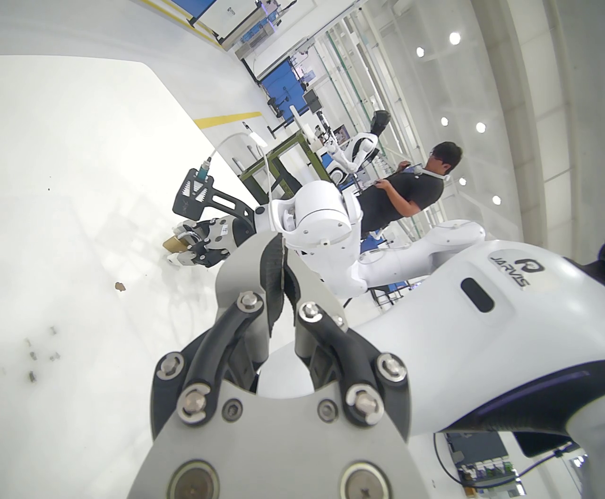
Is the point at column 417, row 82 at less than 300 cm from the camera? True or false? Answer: false
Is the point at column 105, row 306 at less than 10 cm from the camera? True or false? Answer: false
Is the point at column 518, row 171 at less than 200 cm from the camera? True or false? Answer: false
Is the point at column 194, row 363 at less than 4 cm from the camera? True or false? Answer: false
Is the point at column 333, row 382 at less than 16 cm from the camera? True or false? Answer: true
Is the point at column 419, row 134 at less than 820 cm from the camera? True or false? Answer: true
